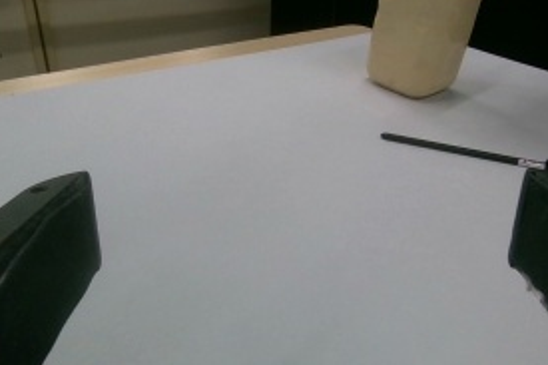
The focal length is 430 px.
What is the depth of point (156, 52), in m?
1.70
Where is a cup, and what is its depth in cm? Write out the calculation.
Pixel: (423, 34)
Endpoints: (374, 26), (467, 47)
Span in the image = √((467 − 374)² + (47 − 26)²) = 95 px
Real span ≈ 9.9 cm
Depth = focal length × real span / span in the image = 430 × 9.9 / 95 = 44.8 cm
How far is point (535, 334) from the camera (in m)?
0.22
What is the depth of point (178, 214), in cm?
27.6
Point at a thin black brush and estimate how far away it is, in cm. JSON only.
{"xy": [467, 150], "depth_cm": 37.0}
